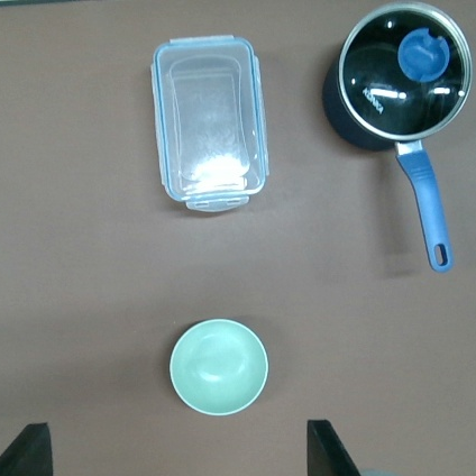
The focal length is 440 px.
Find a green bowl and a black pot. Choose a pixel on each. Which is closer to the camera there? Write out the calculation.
Green bowl: at (219, 368), depth ≈ 64.1 cm
Black pot: at (399, 78), depth ≈ 57.0 cm
Compare the depths: 57.0 < 64.1
Answer: black pot
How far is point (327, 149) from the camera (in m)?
0.64
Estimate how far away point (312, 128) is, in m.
0.63
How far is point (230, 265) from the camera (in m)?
0.64
